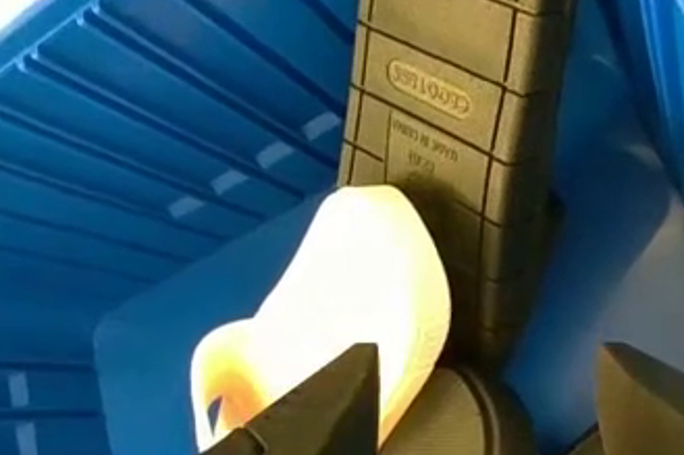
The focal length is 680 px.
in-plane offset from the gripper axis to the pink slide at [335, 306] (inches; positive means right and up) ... (-2.1, -2.2)
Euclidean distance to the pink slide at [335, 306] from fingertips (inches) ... 6.8
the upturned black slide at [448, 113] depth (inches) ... 9.1
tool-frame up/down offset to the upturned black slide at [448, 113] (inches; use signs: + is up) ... 1.0
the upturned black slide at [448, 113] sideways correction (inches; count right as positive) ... -0.3
